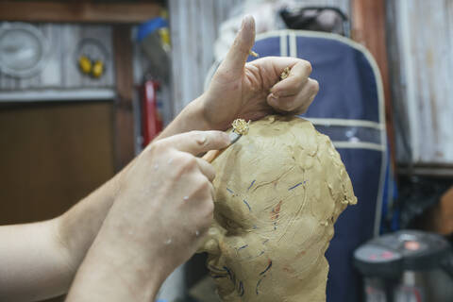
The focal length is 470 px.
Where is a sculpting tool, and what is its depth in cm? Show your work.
Position in the image: (233, 138)
Edge pixels: (206, 160), (249, 121)
Apparent size = sqrt((249 - 206)^2 + (160 - 121)^2) = 58 px
True size: about 5.5 cm
Depth = focal length * true size / apparent size = 470 * 5.5 / 58 = 44.6 cm
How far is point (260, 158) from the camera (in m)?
0.440
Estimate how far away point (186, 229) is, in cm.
37.8
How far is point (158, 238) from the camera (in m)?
0.370
